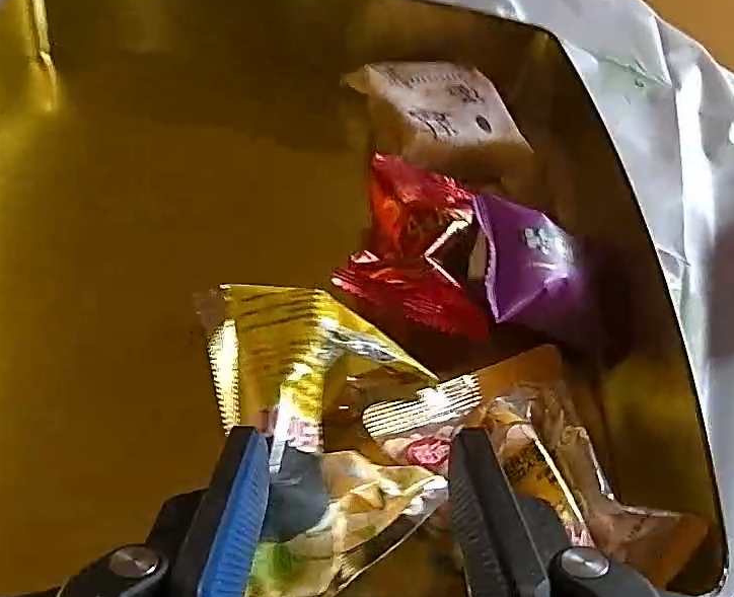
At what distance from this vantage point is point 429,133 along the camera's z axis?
0.25 m

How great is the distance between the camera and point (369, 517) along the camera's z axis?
14.9 cm

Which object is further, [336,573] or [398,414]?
[398,414]

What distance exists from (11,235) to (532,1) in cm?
37.6

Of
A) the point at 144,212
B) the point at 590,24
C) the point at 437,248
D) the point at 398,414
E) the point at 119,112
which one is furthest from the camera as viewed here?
the point at 590,24

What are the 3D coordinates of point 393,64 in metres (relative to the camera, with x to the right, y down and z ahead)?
(0.013, -0.114, 0.289)

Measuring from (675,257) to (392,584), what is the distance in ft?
0.68

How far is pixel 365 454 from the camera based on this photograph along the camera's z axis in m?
0.17

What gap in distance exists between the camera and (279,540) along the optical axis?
13.9 centimetres

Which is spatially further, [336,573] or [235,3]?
[235,3]

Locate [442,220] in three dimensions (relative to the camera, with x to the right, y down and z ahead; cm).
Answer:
(2.7, -2.7, 21.8)

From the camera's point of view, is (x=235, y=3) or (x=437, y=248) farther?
(x=235, y=3)

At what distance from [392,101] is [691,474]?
0.19m

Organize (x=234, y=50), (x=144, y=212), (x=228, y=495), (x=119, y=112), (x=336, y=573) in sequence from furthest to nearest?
(x=234, y=50), (x=119, y=112), (x=144, y=212), (x=336, y=573), (x=228, y=495)

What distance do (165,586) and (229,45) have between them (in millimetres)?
283

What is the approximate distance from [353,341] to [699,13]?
3.146 ft

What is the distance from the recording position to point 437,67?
29.1 centimetres

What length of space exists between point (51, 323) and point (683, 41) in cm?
49.4

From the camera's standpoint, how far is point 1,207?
0.23m

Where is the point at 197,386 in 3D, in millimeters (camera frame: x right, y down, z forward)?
(-57, 30, 203)

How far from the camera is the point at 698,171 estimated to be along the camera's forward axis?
33.4 cm

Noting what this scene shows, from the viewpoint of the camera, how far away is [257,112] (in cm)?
28.3

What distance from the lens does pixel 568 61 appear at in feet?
0.90
